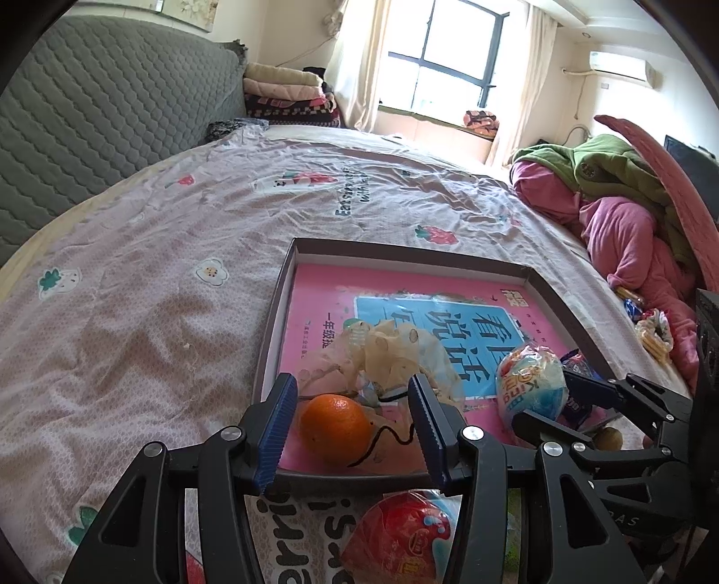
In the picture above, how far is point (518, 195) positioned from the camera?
78.3 centimetres

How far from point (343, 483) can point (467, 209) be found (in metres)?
0.56

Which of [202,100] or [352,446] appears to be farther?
[202,100]

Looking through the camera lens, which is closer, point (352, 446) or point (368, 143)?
point (352, 446)

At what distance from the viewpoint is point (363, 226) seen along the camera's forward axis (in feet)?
1.23

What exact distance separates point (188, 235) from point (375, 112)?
2491mm

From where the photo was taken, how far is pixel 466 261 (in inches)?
11.85

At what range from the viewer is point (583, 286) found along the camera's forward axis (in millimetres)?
370

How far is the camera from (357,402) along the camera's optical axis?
132 millimetres

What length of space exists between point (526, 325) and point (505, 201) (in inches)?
20.66

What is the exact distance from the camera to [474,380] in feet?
0.64

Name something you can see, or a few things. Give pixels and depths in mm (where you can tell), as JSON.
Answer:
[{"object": "mauve floral-print sheet", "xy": [148, 287], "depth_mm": 203}, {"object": "beige mesh drawstring pouch", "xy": [391, 350]}, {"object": "round orange tangerine", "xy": [335, 426], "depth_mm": 116}]

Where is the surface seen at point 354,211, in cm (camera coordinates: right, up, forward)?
(-0.1, 14.7, 40.4)

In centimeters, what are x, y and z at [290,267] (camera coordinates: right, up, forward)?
(-6.0, 3.8, 25.3)

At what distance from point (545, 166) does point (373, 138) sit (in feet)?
2.82

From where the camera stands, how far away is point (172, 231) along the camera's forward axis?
27.7 cm

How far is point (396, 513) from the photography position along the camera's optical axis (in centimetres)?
8.6

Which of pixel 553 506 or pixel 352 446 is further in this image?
pixel 352 446
